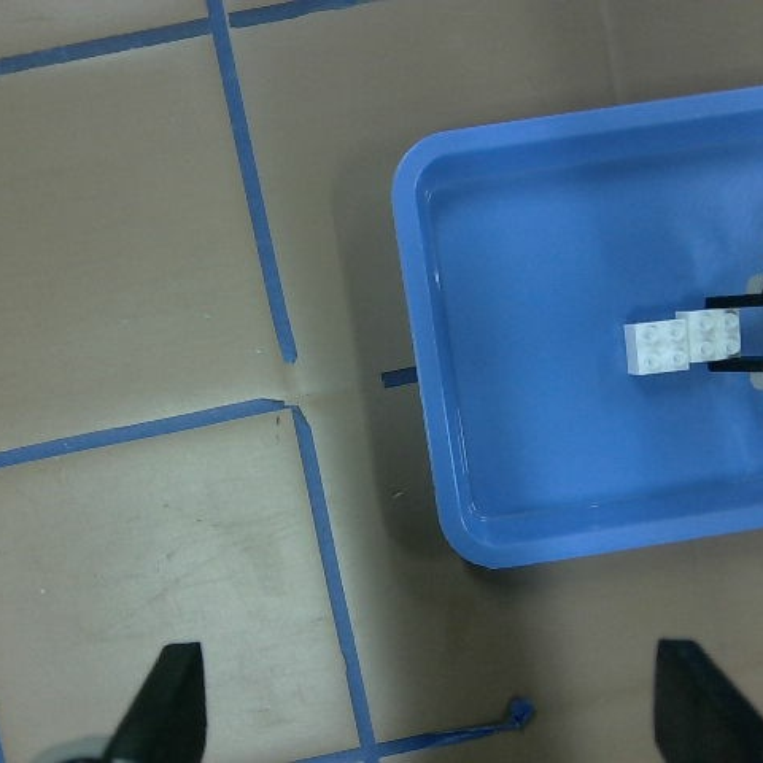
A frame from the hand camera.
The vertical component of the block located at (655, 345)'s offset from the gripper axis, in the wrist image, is 48 mm up.
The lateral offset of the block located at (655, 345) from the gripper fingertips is 158 mm to the right.
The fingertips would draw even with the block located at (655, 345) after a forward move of 304 mm.
